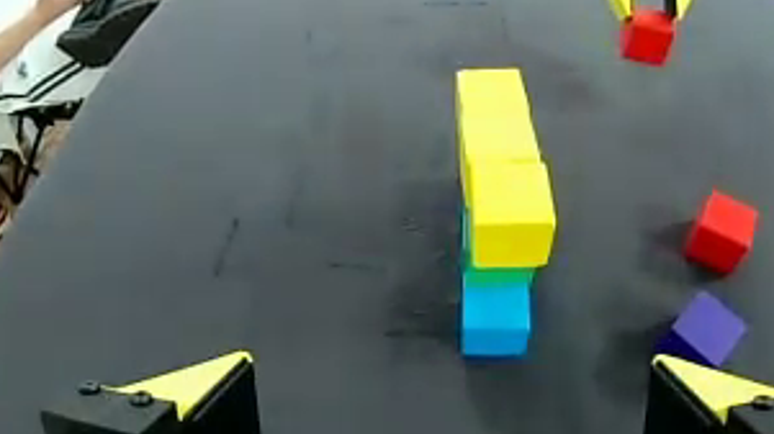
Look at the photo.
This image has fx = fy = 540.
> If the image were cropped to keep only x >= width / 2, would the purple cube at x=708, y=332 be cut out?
No.
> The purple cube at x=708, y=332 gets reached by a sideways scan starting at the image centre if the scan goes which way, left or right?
Right.
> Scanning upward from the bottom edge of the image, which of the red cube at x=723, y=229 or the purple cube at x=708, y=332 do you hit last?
The red cube.
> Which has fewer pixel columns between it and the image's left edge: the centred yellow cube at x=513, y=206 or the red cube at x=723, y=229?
The centred yellow cube.
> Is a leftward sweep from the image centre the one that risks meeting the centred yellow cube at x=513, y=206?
No.
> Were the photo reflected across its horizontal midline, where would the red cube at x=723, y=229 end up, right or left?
Right.
